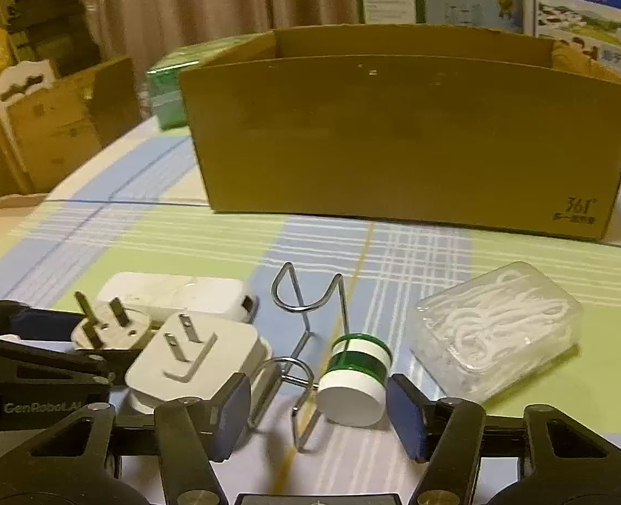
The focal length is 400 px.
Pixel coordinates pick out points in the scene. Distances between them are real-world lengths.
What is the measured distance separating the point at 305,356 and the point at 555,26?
0.615m

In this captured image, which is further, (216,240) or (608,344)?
(216,240)

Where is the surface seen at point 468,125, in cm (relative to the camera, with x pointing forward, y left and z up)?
(25.0, -10.4, 8.6)

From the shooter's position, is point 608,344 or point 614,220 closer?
point 608,344

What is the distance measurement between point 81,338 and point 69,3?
82.08 inches

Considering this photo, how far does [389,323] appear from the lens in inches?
9.11

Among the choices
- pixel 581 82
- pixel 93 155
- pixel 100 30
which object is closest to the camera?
pixel 581 82

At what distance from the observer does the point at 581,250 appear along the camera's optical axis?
0.266m

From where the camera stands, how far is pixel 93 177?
1.558ft

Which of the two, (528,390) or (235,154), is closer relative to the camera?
(528,390)

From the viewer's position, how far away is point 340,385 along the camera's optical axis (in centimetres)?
16.5

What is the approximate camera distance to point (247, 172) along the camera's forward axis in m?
0.322

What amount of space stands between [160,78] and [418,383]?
0.527 meters

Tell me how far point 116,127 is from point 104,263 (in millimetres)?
1019

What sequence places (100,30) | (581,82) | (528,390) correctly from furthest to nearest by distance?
(100,30) > (581,82) > (528,390)

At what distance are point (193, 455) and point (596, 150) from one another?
29.6cm

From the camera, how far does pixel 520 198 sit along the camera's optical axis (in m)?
0.271

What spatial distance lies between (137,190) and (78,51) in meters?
1.757

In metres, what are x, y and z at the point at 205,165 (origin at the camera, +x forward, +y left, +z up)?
(0.327, 0.087, 0.073)

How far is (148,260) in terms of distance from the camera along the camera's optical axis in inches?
12.20

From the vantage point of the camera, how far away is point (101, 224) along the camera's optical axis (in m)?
0.371

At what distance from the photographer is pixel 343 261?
284mm

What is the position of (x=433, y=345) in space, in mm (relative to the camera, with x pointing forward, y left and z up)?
(188, -59, -44)
